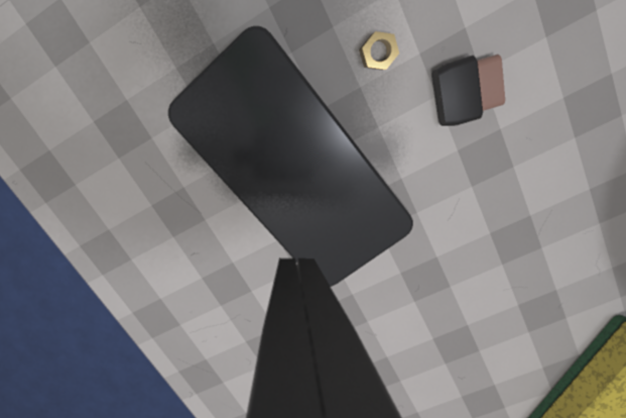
If you compare the nut and the sponge, the one nearest the gripper jaws is the nut.
The distance between the lens and the phone is 7.4 inches.
Relative to the jaws, the side-to-side position of the plug is 3.5 inches to the right.
For alignment with the spot at pixel (100, 157), the direction of travel is left.
For alignment with the spot at pixel (42, 87), the direction of travel is left.
In gripper coordinates, the vertical delta from the gripper's pointing axis to the plug is 2.3 inches up.
